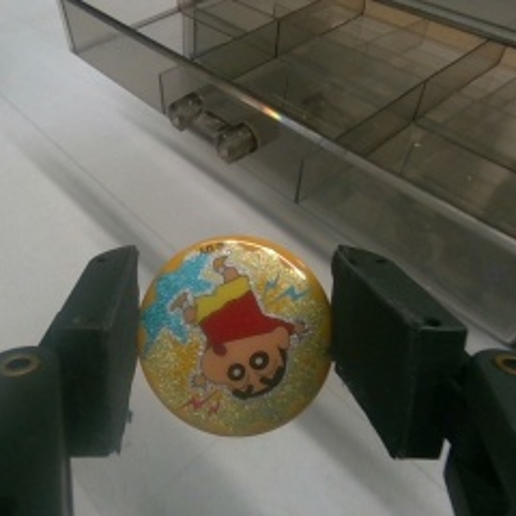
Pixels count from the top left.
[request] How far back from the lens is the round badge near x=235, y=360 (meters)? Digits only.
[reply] 0.084
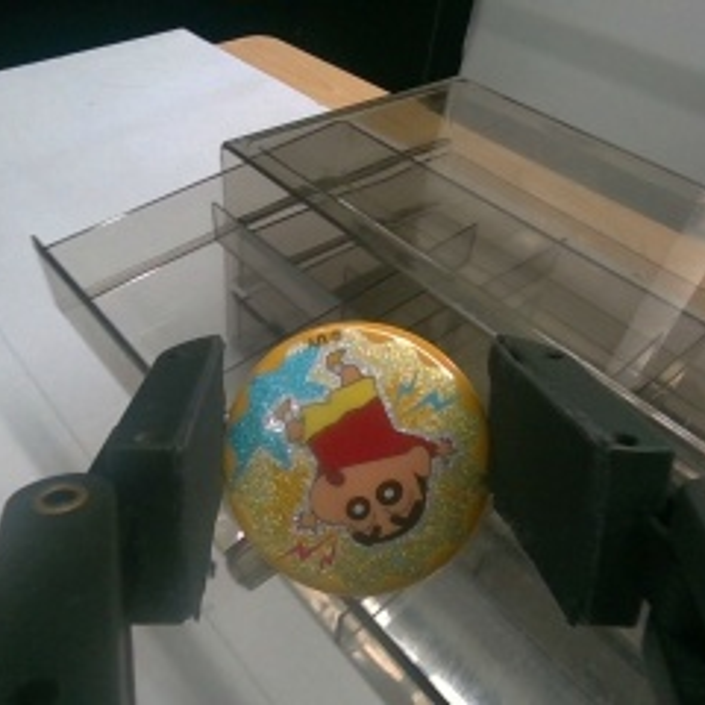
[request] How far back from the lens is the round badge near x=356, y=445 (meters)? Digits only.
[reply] 0.086
